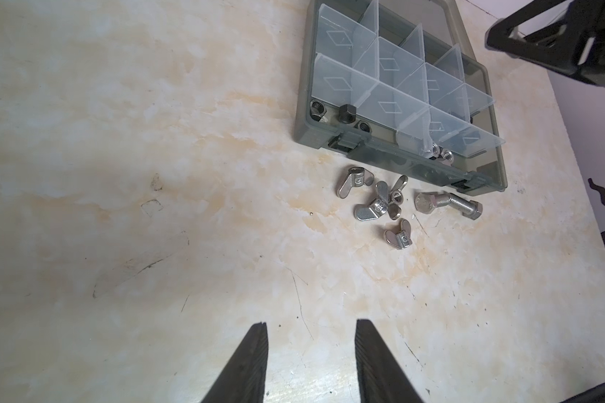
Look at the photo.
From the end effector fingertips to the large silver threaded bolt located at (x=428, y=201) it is 260 millimetres.
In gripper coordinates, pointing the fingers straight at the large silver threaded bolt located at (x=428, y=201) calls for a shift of 150 millimetres right and 48 millimetres down.
